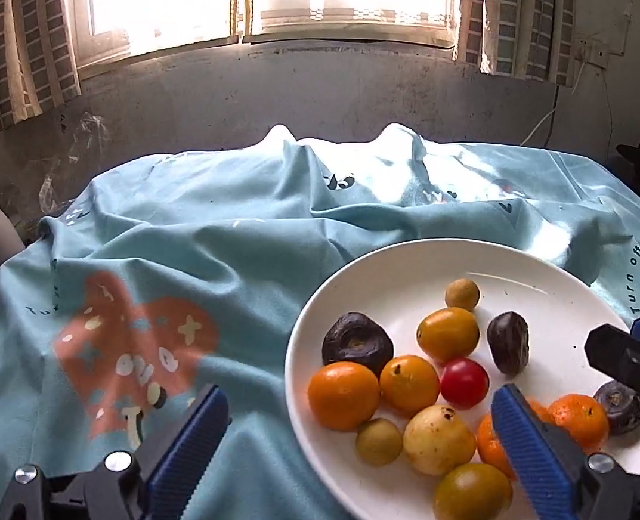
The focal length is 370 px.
(1) What's the camera depth reading for pixel 545,194? Round it. Spell it out.
Solution: forty-two centimetres
(2) What's the camera depth reading for pixel 207,413? Round it. Spell it out.
Solution: ten centimetres
(3) What's the camera depth reading for pixel 457,404? Round it. Spell it out.
Solution: nineteen centimetres
(4) What's the camera depth reading for pixel 216,124? Round it. Spell it out.
Solution: ninety-three centimetres
